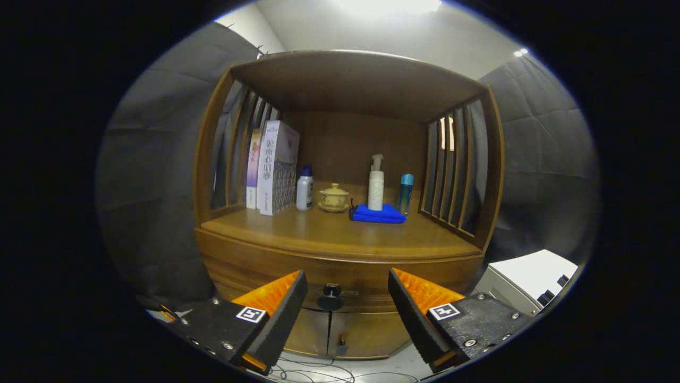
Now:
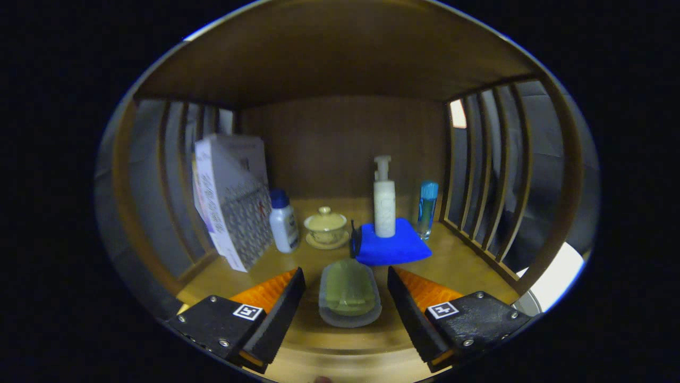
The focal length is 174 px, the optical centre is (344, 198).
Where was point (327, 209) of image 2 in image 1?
[336, 184]
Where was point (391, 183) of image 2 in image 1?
[381, 172]
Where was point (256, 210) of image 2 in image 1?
[287, 177]
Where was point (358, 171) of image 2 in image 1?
[360, 165]
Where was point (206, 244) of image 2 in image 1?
[241, 196]
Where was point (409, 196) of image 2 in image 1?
[395, 189]
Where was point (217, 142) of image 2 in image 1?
[281, 123]
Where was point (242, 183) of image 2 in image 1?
[286, 155]
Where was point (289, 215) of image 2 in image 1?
[311, 182]
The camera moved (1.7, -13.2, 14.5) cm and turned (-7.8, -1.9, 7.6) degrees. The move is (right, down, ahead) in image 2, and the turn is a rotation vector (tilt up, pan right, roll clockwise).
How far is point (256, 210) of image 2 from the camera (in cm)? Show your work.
Same point in image 1: (287, 177)
Lens distortion: too large to triangulate
Depth: about 29.9 cm
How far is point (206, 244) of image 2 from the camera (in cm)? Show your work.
Same point in image 1: (241, 196)
Lens distortion: too large to triangulate
Depth: about 25.0 cm
